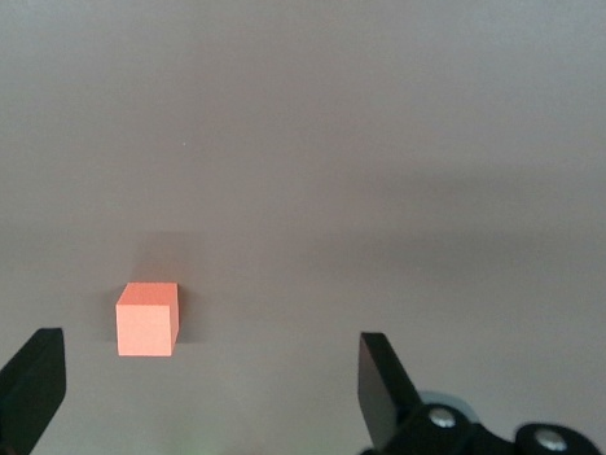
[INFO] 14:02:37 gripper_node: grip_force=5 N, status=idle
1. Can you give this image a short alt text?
Small orange block near a black robot gripper
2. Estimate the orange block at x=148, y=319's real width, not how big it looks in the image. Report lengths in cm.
7.1 cm
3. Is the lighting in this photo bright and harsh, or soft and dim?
Soft and rather dim
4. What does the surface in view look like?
A plain, smooth grey surface
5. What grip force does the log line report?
5 N
